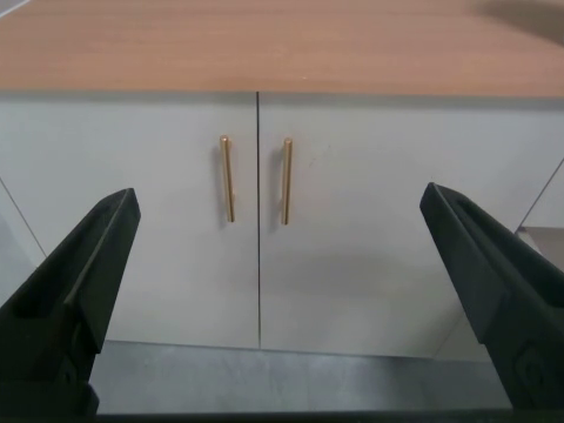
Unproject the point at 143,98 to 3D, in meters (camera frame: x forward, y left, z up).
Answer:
(0.419, 0.154, 0.126)

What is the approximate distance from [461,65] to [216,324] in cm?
59.3

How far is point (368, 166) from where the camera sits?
0.50 metres

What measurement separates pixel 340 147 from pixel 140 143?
0.24 m

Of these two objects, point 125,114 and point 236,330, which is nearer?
point 125,114

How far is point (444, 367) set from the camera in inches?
36.71

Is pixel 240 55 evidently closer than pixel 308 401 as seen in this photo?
Yes

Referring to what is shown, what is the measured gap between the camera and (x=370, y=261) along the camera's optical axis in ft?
2.09

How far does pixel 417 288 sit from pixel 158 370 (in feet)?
1.96

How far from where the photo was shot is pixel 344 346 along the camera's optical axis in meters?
0.83

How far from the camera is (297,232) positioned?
0.58 meters

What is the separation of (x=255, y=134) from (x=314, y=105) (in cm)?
7.6

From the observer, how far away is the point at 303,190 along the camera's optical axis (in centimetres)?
52.3

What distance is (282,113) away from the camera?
1.434 ft

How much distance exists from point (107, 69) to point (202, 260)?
0.32 m

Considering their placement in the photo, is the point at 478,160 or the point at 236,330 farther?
the point at 236,330

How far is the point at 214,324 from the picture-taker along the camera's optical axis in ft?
2.46

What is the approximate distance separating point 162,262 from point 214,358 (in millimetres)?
387

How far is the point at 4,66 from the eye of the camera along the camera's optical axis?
1.321 ft

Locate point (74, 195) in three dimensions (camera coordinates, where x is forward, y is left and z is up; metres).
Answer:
(0.513, 0.288, 0.022)

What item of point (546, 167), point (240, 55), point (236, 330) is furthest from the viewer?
point (236, 330)

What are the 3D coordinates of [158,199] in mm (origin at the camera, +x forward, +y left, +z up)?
(522, 172, 17)

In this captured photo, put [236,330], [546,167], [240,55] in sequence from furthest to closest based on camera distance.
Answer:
[236,330], [546,167], [240,55]
